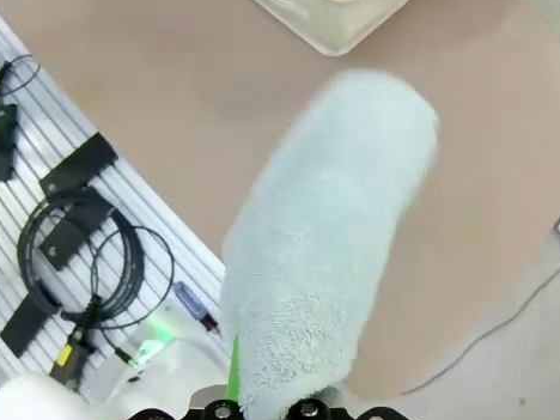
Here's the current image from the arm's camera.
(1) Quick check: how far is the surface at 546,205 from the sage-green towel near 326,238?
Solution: Roughly 52.5 cm.
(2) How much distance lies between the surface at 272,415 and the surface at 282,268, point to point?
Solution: I get 4.3 cm.
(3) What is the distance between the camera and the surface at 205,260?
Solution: About 67.2 cm.
